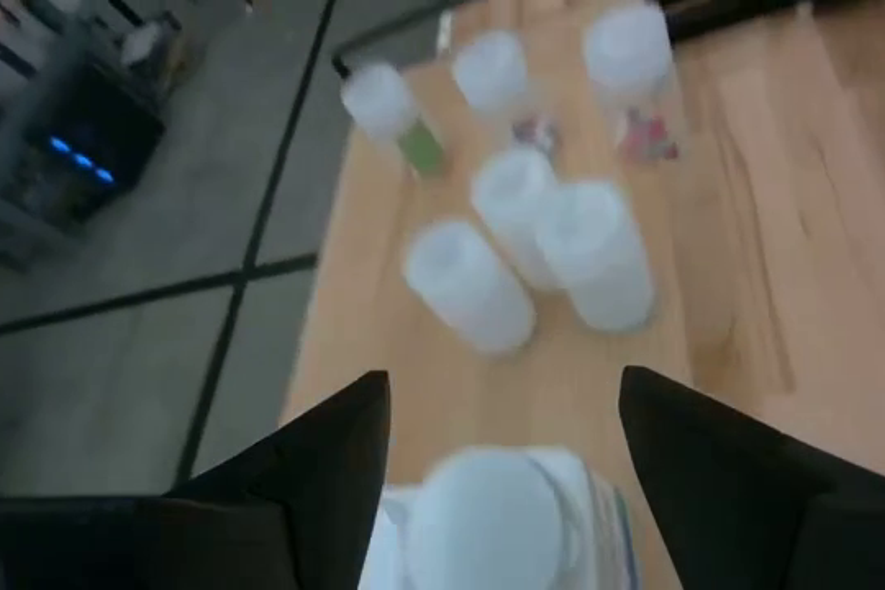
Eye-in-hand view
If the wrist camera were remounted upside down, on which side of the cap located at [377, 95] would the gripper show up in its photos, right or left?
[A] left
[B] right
[A]

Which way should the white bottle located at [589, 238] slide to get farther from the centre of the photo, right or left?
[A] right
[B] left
[A]

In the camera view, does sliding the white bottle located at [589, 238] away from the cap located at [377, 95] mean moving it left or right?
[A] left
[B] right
[B]

